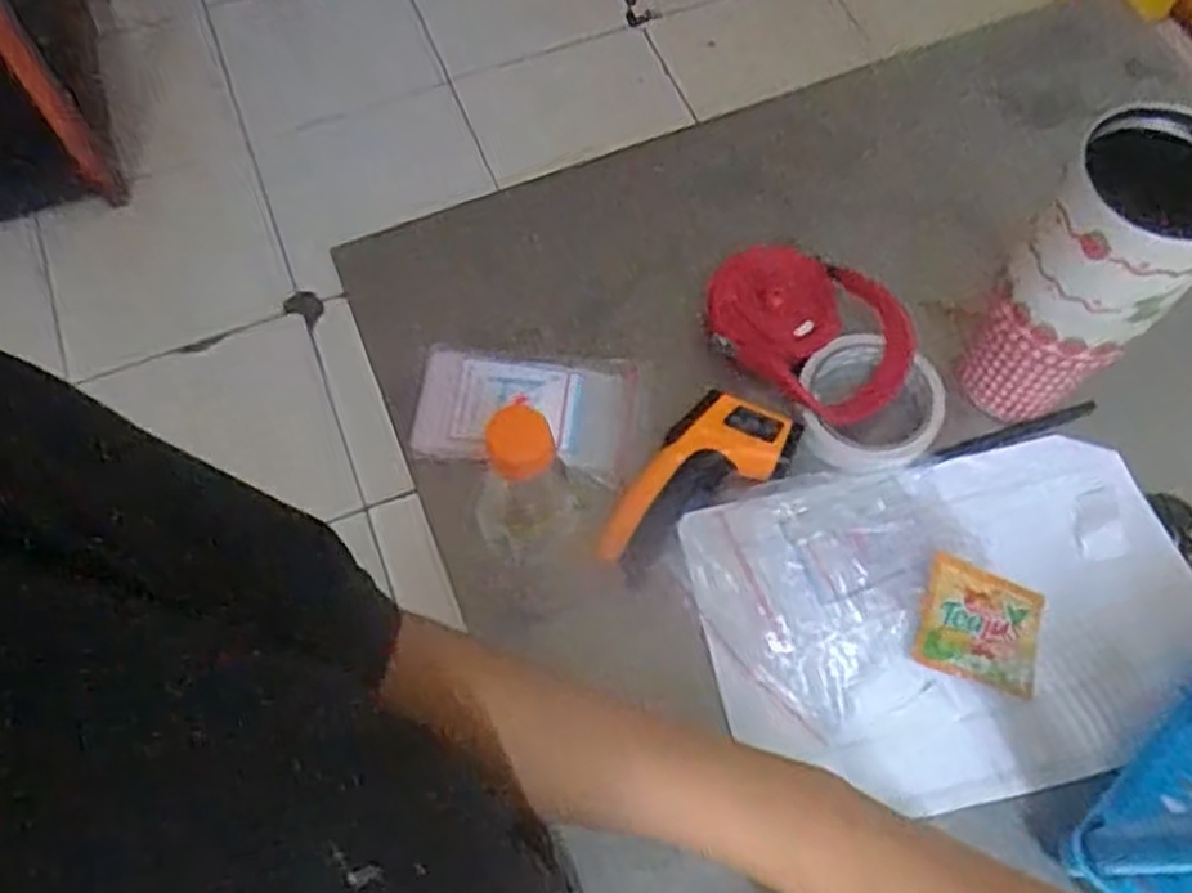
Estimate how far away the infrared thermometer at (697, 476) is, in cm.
63.6
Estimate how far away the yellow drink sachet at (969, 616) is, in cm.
60.0
